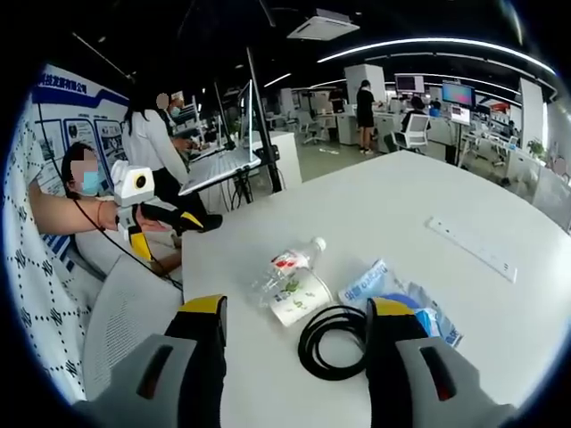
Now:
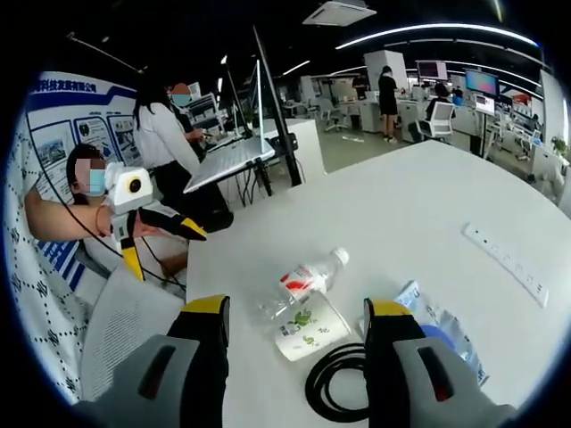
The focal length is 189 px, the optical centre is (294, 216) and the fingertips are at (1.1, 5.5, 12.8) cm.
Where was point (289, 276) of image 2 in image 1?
[278, 258]
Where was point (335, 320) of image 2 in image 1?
[319, 286]
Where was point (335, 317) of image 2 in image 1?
[319, 284]
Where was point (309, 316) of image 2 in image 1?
[297, 284]
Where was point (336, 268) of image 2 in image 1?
[316, 253]
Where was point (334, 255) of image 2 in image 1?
[314, 243]
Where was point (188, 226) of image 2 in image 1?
[188, 218]
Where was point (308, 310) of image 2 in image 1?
[296, 280]
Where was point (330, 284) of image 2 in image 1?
[311, 266]
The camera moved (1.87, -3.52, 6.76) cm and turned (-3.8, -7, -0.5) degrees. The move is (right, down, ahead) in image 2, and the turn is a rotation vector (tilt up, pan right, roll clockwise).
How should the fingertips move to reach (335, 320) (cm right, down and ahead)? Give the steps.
Same point in image 1: (319, 286)
Lens distortion: too large to triangulate
Depth by eye ≈ 18.6 cm
Right of the camera ≈ 4.6 cm
Down from the camera ≈ 11.7 cm
From the fingertips = (right, down, depth) − fingertips = (4.6, 11.7, 18.6) − (1.1, 5.5, 12.8) = (3.5, 6.2, 5.8) cm
Would closing now pinch that exact spot? no
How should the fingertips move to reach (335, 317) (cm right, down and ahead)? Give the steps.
Same point in image 1: (319, 284)
Lens distortion: too large to triangulate
Depth by eye ≈ 18.7 cm
Right of the camera ≈ 4.6 cm
Down from the camera ≈ 11.4 cm
From the fingertips = (right, down, depth) − fingertips = (4.6, 11.4, 18.7) − (1.1, 5.5, 12.8) = (3.5, 5.9, 5.9) cm
Would closing now pinch that exact spot? no
